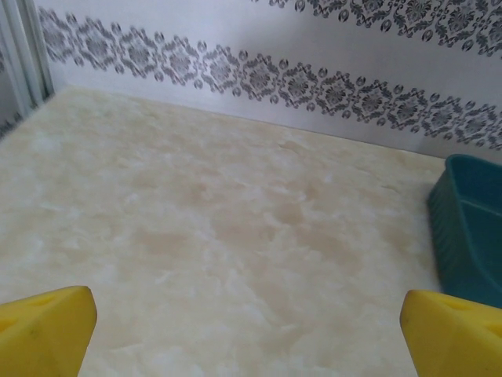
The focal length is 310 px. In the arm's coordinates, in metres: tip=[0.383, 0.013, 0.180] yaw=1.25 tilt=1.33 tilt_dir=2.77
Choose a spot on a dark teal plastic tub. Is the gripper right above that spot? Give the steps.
Dark teal plastic tub: pixel (456, 223)
Spot straight below the gripper: below the picture
Offset right in the picture: about 0.243 m
Offset up in the picture: about 0.173 m
Picture right, in the arm's axes = (cos(yaw), sin(yaw)) = (cos(1.25), sin(1.25)) = (0.315, 0.949)
Picture up, in the arm's axes = (-sin(yaw), cos(yaw)) = (-0.949, 0.315)
Move = offset right * picture right + offset up * picture up = 0.243 * (0.315, 0.949) + 0.173 * (-0.949, 0.315) = (-0.088, 0.285) m
Target = tip + move = (0.383, 0.013) + (-0.088, 0.285) = (0.295, 0.298) m
Length of the move = sqrt((-0.088)^2 + 0.285^2) = 0.298 m
Lined up (within 0.02 m)? 0.298 >= 0.02, so no
